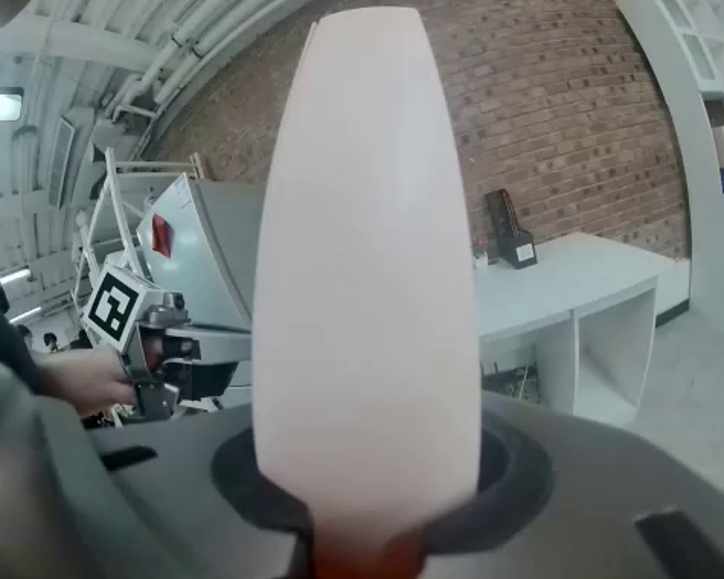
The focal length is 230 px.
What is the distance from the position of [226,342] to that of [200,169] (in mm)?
1613

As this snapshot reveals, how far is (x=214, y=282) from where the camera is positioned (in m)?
0.77

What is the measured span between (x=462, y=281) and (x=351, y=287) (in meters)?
0.03

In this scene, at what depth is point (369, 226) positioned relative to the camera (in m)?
0.07

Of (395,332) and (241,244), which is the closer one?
(395,332)

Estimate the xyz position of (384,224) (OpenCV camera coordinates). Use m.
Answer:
(0.007, -0.020, 0.068)

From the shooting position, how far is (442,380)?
0.201 ft

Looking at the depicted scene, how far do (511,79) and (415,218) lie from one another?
1.30 m

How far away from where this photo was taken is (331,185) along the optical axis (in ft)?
0.23

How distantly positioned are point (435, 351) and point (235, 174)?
163.8cm

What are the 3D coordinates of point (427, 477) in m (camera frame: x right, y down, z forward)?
(0.018, 0.057, 0.057)

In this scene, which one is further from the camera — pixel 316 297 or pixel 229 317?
pixel 229 317

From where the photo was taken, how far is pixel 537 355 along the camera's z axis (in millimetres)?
978

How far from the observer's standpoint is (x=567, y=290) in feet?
1.69

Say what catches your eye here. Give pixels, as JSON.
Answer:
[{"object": "folder", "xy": [721, 148]}]

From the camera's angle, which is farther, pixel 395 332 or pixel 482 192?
pixel 482 192

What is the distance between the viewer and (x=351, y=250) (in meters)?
0.07

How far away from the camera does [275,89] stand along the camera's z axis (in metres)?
1.01
